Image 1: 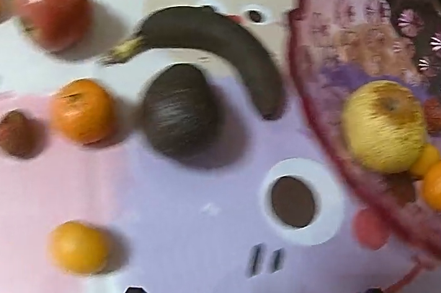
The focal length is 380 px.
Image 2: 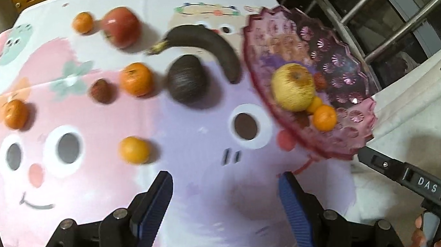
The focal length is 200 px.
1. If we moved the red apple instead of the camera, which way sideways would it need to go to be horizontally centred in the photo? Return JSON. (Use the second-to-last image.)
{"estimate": "right"}
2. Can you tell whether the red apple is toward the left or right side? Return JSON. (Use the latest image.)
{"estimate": "left"}
